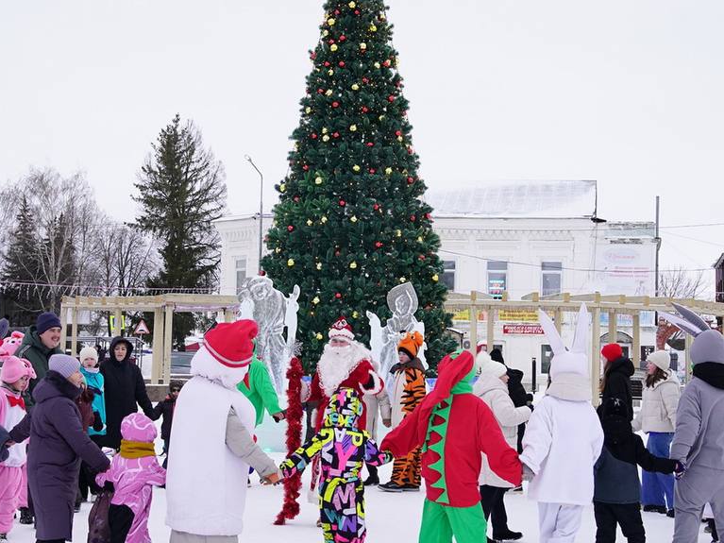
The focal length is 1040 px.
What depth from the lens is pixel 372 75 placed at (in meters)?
17.6

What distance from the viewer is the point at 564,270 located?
45145mm

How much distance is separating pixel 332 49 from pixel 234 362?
11802 mm

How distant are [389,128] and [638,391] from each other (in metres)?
12.8

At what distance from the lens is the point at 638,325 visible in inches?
1430

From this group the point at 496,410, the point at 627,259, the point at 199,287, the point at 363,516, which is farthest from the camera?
the point at 199,287

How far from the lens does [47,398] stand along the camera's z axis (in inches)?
274

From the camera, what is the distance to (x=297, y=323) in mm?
17243

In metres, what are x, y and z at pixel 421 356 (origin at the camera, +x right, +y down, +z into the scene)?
(0.76, 1.08, 13.28)

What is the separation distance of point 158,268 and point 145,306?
32.7 meters

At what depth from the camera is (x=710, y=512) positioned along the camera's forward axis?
9964mm

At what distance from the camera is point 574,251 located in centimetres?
4515

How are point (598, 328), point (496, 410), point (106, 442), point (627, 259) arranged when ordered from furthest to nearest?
1. point (627, 259)
2. point (598, 328)
3. point (106, 442)
4. point (496, 410)

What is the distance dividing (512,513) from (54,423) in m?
6.10

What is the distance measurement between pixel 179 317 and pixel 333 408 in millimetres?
45744

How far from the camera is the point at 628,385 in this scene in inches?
323

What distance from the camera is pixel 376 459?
24.4ft

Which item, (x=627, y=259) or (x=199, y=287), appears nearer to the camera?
(x=627, y=259)

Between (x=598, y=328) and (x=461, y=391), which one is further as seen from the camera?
(x=598, y=328)

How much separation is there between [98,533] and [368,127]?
454 inches

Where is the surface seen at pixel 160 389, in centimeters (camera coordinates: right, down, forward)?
(-533, 312, 2758)

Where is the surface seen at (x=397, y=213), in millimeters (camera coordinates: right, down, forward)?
(603, -968, 17368)

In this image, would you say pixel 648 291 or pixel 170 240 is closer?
pixel 648 291
